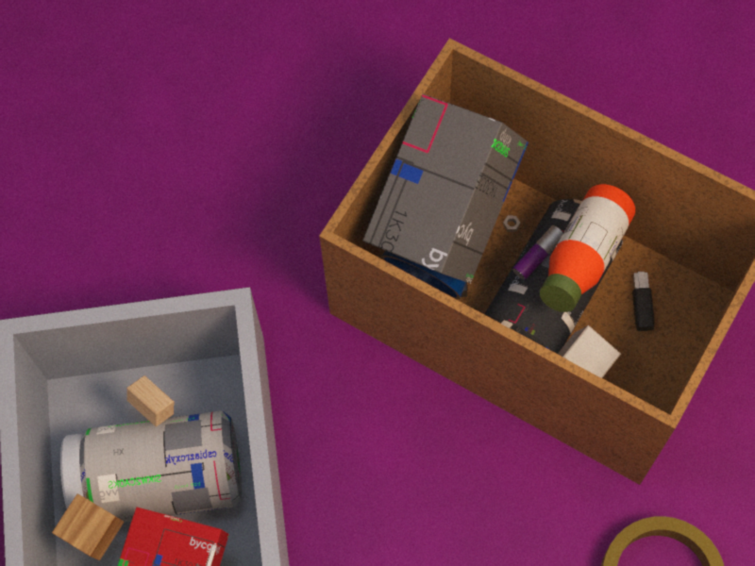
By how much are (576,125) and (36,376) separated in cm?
48.6

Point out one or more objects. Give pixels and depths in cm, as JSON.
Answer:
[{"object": "plug", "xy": [643, 303], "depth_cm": 125.3}, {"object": "battery", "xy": [538, 253], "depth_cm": 119.8}]

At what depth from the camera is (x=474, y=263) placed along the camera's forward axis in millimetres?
1168

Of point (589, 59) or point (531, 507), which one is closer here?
point (531, 507)

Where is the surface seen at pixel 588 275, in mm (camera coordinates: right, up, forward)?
(165, 6, 1145)

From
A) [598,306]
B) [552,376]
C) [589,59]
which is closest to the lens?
[552,376]

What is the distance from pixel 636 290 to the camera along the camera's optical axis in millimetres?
1258

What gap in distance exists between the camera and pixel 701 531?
1.171 m

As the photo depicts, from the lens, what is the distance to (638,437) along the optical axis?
1.111 meters

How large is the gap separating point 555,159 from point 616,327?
0.154 metres

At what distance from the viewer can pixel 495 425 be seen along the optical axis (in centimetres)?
123.1

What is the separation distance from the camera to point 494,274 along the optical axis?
1278 mm

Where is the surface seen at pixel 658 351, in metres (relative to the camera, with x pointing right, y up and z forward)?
(0.240, -0.058, 1.250)

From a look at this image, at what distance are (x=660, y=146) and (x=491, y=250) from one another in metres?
0.208

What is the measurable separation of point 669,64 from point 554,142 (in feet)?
0.680

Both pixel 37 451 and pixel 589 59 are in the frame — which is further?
pixel 589 59

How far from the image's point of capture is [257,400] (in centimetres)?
111.8

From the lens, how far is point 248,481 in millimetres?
1214
